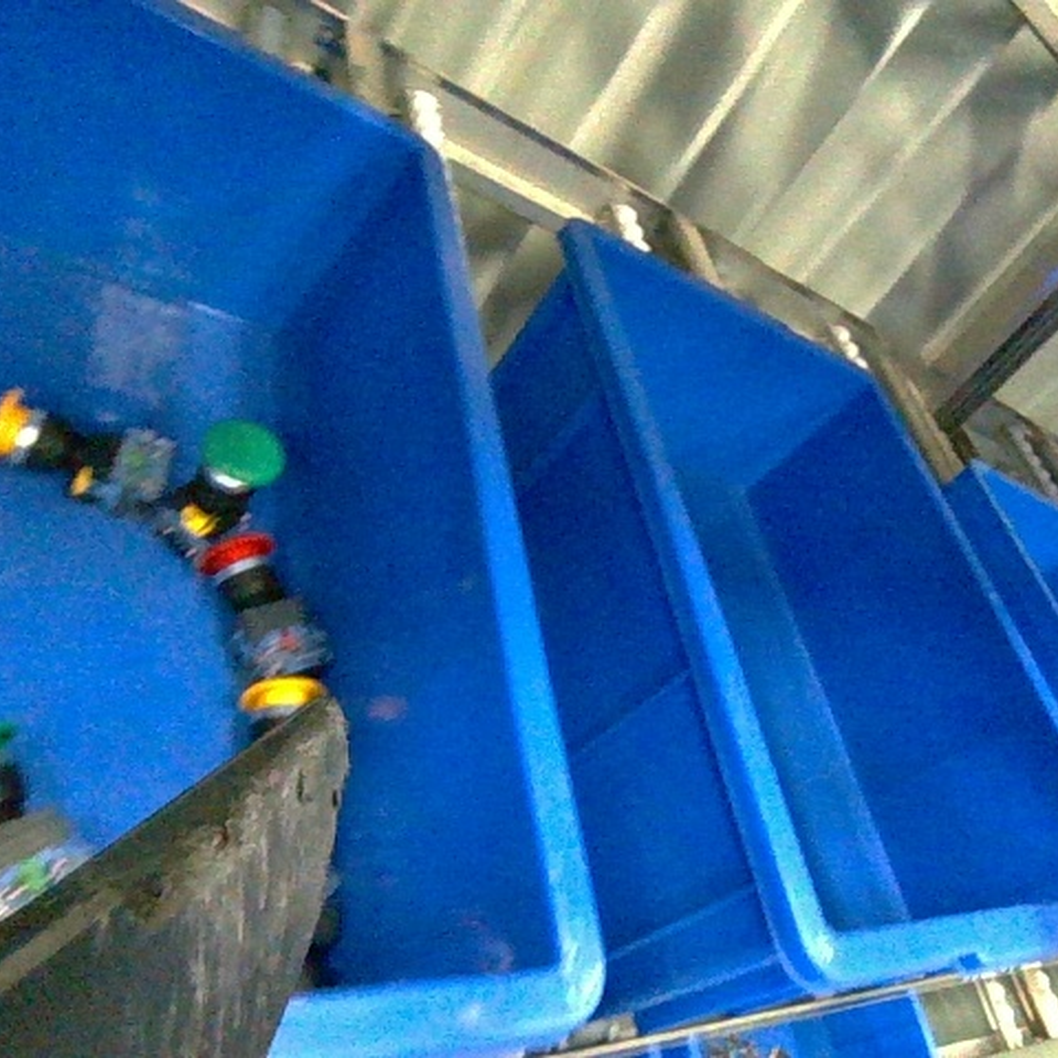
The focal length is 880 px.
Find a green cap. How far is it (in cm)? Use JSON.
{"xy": [245, 452], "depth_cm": 42.6}
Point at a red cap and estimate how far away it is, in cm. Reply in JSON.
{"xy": [250, 545], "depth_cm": 43.0}
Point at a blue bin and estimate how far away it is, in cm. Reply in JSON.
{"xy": [170, 236], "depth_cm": 49.3}
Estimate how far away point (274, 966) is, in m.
0.085
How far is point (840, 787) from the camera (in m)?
0.641
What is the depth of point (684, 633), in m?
0.408
